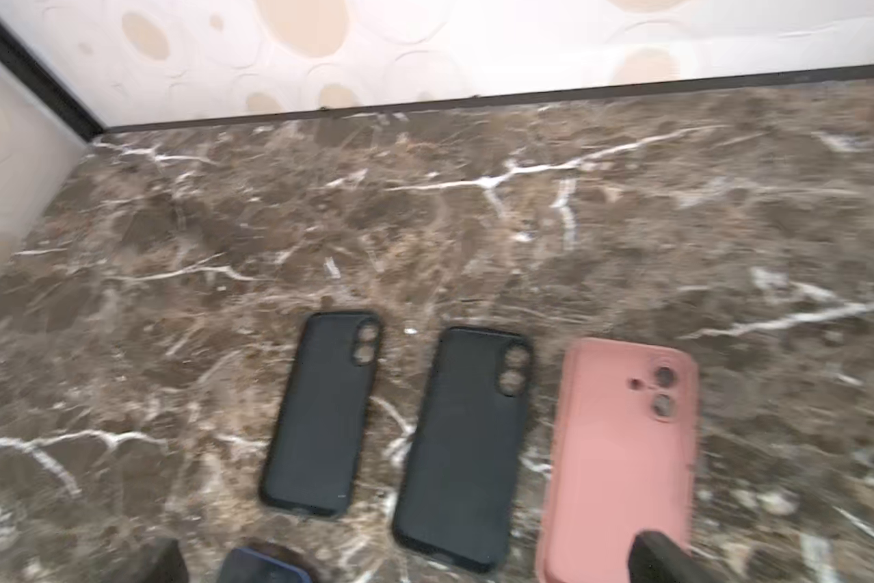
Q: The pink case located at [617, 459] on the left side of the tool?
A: no
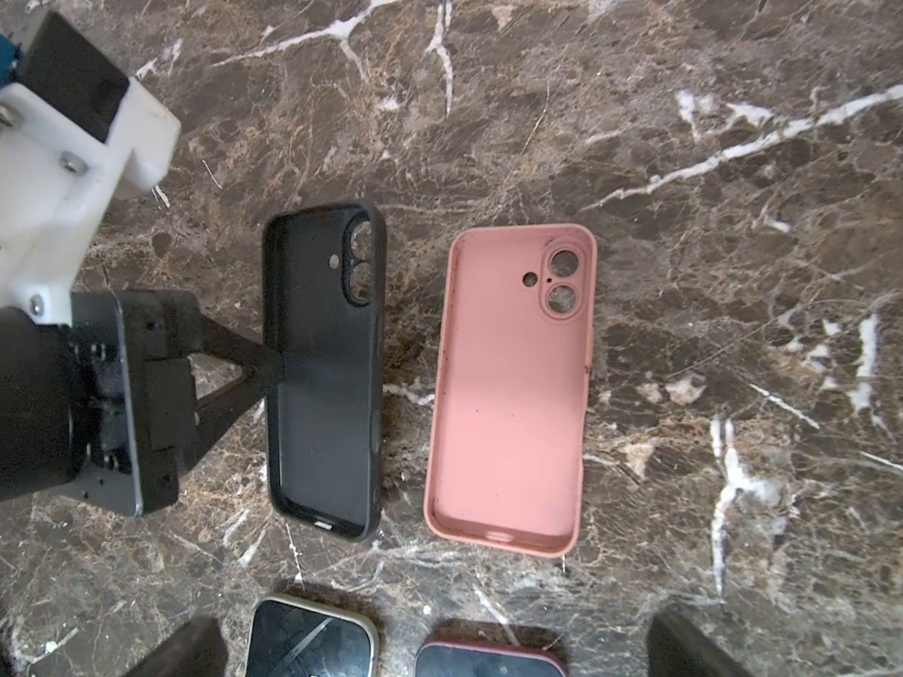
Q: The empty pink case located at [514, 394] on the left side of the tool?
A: no
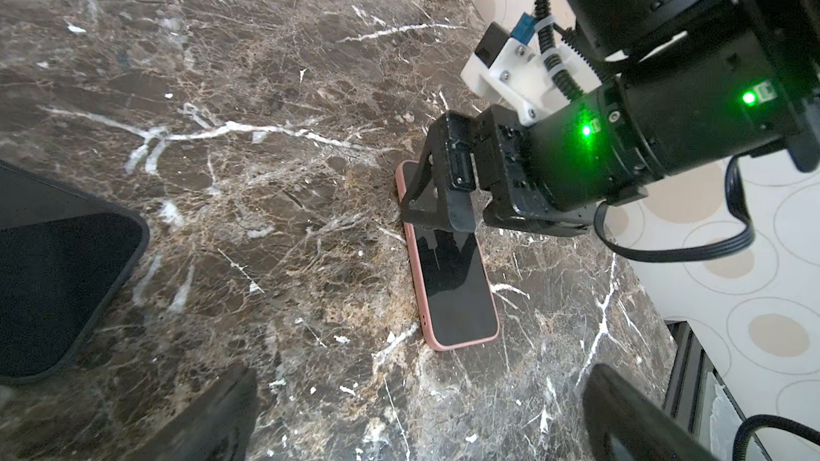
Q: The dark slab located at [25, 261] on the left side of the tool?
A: yes
